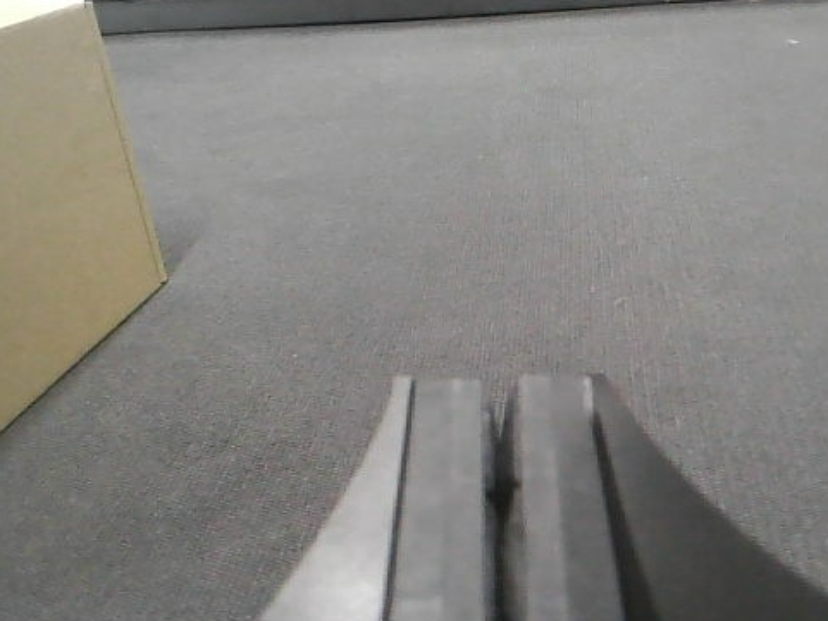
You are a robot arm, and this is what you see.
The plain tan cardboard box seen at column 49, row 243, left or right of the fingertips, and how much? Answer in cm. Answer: left: 19.8
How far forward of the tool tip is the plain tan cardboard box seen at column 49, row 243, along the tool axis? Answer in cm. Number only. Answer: 25.8
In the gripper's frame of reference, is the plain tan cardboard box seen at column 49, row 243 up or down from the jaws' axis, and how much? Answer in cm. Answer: down: 8.6
